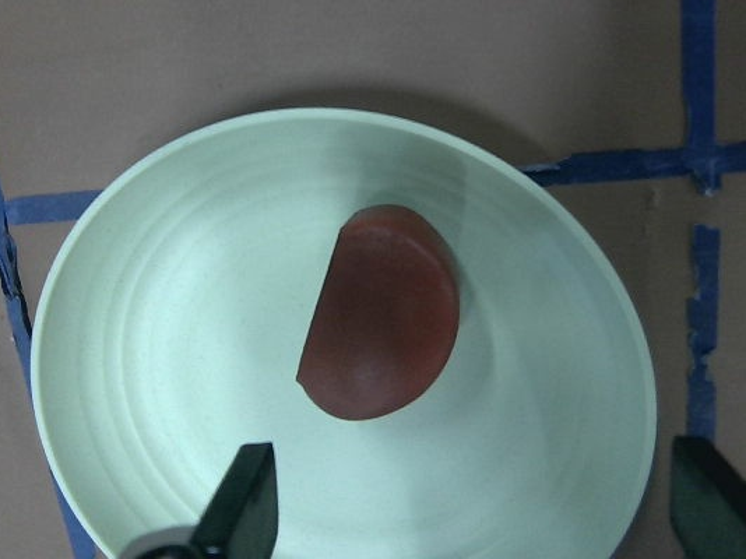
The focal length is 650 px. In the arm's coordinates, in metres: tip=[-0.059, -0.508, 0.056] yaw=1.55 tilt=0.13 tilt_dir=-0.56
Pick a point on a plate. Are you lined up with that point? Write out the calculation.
Plate: at (183, 285)
Going straight down, the gripper lands at: (468, 353)
Error right in the picture ≈ -0.097 m
Error up in the picture ≈ 0.025 m
Picture right, in the arm's axes = (cos(yaw), sin(yaw)) = (cos(1.55), sin(1.55)) = (0.021, 1.000)
Picture up, in the arm's axes = (-sin(yaw), cos(yaw)) = (-1.000, 0.021)
Move = error right × picture right + error up × picture up = -0.097 × (0.021, 1.000) + 0.025 × (-1.000, 0.021) = (-0.027, -0.096) m
New position = tip + move = (-0.059, -0.508) + (-0.027, -0.096) = (-0.086, -0.604) m
Distance to move = √((-0.027)² + (-0.096)²) = 0.100 m
Lined up (within 0.02 m)? 0.100 ≥ 0.02, so no
